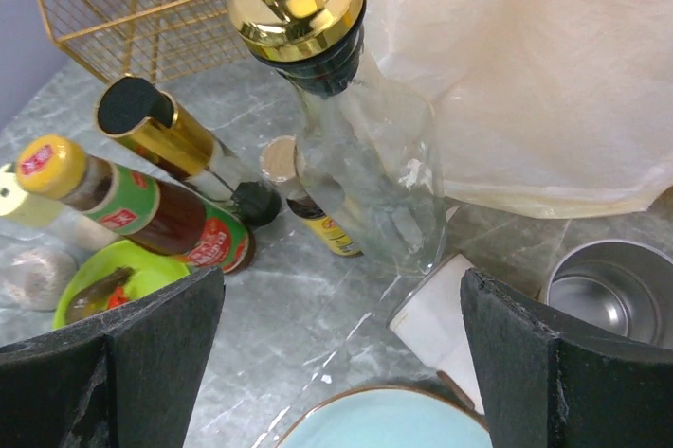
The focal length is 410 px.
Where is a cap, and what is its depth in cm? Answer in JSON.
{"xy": [52, 161], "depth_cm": 20.4}
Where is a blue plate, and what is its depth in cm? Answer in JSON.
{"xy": [381, 421], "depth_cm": 29.7}
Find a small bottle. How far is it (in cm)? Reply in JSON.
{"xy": [147, 208], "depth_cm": 25.4}
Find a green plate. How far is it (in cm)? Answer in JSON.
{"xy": [158, 270], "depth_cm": 38.5}
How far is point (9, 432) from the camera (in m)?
0.06
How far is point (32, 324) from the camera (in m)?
0.41
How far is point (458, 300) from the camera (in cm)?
25.6
